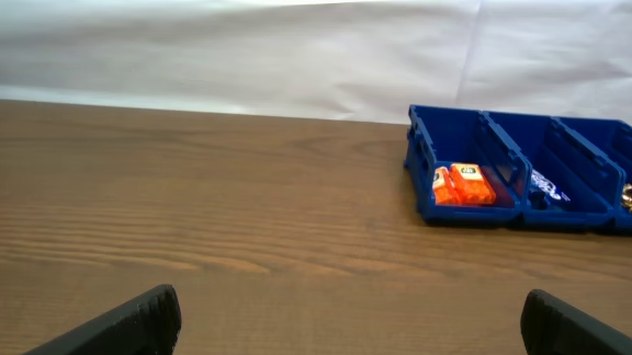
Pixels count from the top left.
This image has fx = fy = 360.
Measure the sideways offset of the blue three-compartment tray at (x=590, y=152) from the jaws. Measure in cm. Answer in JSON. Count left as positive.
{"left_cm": -25.7}
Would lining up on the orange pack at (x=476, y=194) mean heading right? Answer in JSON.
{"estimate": true}
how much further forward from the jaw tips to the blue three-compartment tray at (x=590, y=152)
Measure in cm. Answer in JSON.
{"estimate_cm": 31.2}
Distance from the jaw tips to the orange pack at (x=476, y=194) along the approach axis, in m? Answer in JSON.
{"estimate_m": 0.275}
